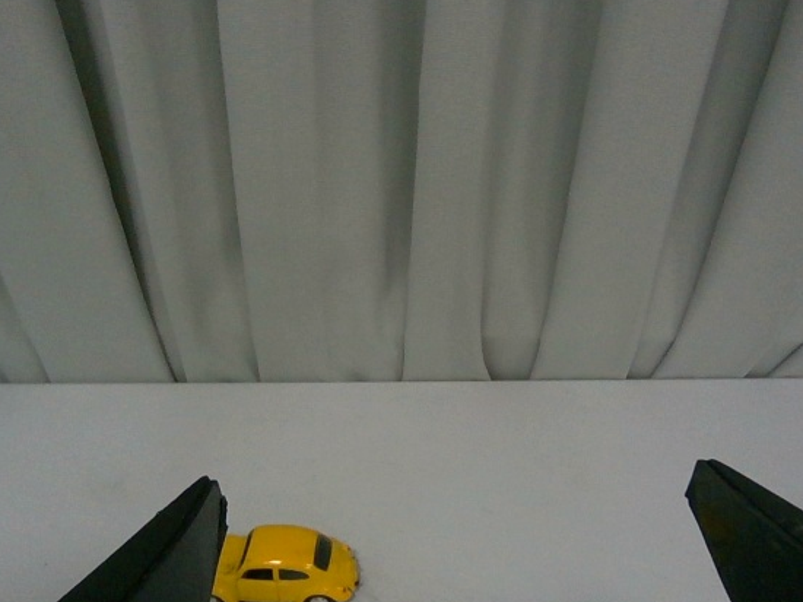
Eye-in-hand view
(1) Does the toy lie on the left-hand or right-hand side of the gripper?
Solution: left
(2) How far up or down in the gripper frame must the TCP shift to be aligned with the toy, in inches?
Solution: down 8.9 in
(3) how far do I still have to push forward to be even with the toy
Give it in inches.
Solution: roughly 6.6 in
